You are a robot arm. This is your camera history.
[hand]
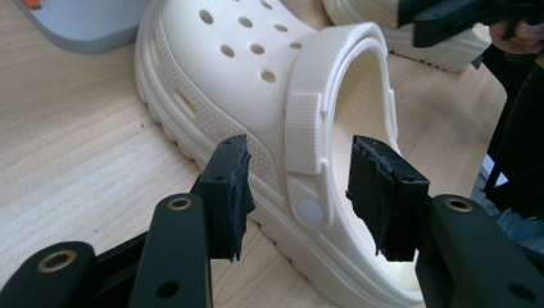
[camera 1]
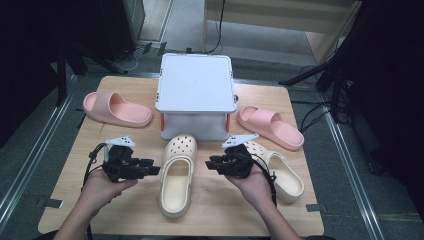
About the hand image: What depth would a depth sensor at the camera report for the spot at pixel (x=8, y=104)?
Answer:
15.1 cm
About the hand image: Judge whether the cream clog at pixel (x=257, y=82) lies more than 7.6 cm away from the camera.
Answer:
yes
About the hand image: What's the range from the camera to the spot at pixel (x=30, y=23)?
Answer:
17.3 cm
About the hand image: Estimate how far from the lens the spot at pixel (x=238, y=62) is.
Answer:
14.3 cm
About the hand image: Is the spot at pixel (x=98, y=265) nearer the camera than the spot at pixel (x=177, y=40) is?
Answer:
yes
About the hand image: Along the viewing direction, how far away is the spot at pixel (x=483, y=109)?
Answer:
39.2 cm
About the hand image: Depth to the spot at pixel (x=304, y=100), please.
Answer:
12.3 cm
